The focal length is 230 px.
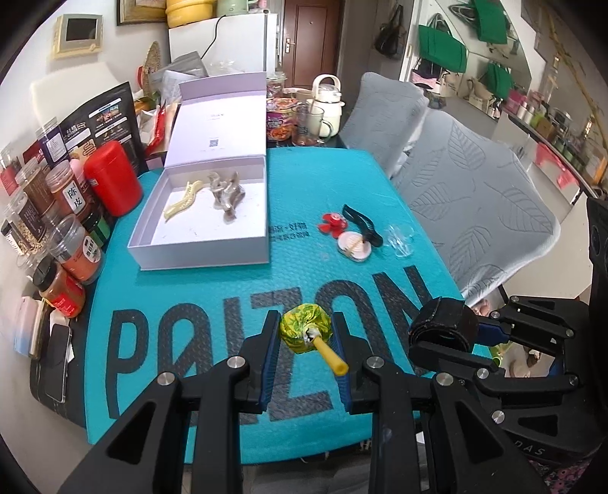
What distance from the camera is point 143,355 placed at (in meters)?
0.24

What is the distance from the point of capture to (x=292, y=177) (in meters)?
0.48

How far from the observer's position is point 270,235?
15.02 inches

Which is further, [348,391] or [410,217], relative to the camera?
[410,217]

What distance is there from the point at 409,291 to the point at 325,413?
216mm

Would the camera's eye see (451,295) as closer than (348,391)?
No

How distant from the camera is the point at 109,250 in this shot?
0.34m

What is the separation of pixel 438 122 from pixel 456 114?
72.12 inches

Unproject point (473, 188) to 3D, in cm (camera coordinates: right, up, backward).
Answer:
(38.0, 15.4, -40.1)

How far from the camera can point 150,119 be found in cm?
42.3

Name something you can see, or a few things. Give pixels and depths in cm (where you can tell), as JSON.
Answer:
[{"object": "lollipop", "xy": [305, 328], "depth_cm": 10.5}, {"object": "teal worktop", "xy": [235, 281], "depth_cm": 32.6}, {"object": "open white box", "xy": [201, 248], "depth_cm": 30.4}, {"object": "clear clip", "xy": [399, 239]}]

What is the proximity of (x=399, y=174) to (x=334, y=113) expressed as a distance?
25.2 cm

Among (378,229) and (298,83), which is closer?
(378,229)

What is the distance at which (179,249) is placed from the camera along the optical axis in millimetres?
299

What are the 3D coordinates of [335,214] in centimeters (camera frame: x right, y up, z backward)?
(5.5, 7.1, -38.1)

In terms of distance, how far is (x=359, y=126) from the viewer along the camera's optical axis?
2.776 ft

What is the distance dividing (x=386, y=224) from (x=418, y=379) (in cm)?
37.5

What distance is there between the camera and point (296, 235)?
1.261ft
